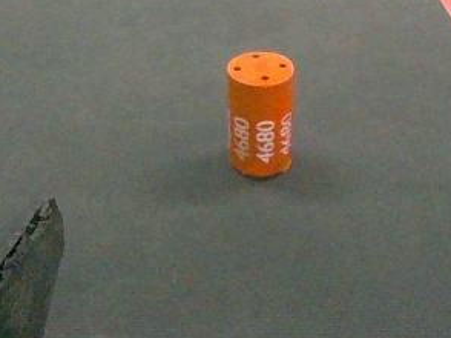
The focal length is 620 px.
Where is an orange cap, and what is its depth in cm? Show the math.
Location: (261, 74)
Endpoints: (260, 51), (260, 177)
Apparent span = 177 − 51 = 126 px
Actual span ≈ 8.8 cm
Distance = focal length × actual span ÷ apparent span = 620 × 8.8 ÷ 126 = 43.3 cm
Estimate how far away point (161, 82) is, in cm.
55.0
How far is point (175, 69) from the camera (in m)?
0.571
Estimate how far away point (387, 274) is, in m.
0.363
